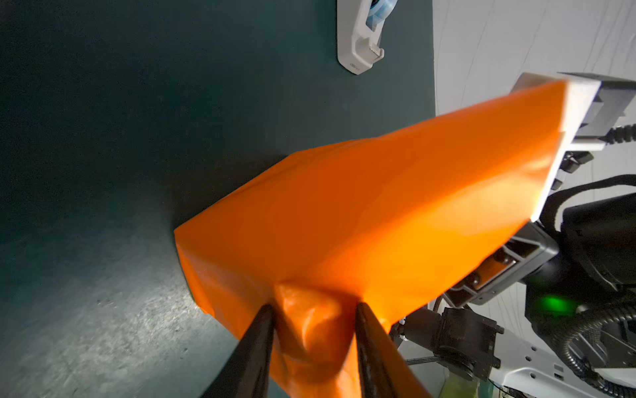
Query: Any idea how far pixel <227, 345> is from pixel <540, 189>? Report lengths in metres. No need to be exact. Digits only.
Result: 0.23
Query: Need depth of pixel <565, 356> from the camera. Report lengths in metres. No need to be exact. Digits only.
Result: 0.20
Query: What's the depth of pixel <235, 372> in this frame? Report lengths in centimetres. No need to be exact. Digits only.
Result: 6
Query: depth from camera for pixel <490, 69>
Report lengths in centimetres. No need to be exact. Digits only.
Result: 52
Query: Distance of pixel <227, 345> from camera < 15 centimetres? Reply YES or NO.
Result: NO
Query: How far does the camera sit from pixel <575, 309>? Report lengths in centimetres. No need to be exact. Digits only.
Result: 18
